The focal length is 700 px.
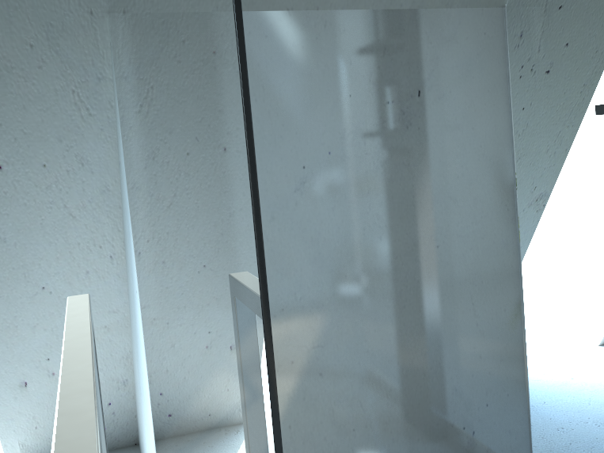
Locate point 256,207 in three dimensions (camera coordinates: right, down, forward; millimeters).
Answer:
(-27, -11, 412)

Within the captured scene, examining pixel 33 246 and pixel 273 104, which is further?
pixel 33 246

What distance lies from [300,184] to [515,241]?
0.63 m

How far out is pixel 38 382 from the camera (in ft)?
7.42

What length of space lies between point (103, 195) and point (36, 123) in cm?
27

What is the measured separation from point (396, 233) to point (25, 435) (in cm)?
149

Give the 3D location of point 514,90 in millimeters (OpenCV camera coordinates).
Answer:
(562, -358, 1821)

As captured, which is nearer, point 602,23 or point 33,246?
point 602,23

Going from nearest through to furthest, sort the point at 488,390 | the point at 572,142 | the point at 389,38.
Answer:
the point at 572,142 → the point at 389,38 → the point at 488,390

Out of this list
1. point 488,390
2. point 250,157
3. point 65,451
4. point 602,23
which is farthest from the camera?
point 488,390

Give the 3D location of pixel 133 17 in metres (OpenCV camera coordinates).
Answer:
(-0.23, -0.29, 0.98)

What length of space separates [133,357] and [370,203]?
3.25 ft

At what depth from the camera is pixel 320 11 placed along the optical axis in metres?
1.67

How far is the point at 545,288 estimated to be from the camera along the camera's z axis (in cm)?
180

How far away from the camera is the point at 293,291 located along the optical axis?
1711 mm

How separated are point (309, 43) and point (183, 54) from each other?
1.13 m

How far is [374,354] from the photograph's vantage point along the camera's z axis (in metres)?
1.79

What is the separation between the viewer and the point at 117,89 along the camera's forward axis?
1515 millimetres

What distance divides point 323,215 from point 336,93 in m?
0.30

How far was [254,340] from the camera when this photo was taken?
447 mm

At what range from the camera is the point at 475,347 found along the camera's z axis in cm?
188

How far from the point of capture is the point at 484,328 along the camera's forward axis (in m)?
1.88
